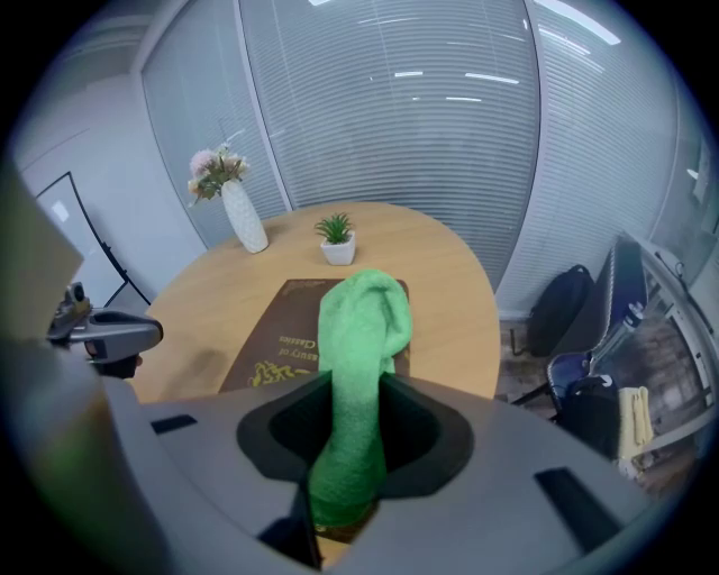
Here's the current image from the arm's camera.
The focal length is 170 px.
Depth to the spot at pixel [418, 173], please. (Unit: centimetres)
56.0 centimeters.
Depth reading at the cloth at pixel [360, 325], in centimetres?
10.1 centimeters.
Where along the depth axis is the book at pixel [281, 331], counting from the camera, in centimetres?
15.5 centimeters.
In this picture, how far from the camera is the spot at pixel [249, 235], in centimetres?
38.8 centimeters.
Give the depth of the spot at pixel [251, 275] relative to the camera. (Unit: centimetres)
34.2 centimeters.
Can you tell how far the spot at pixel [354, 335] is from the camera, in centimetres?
9.7 centimeters.
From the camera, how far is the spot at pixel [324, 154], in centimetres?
58.5 centimeters.
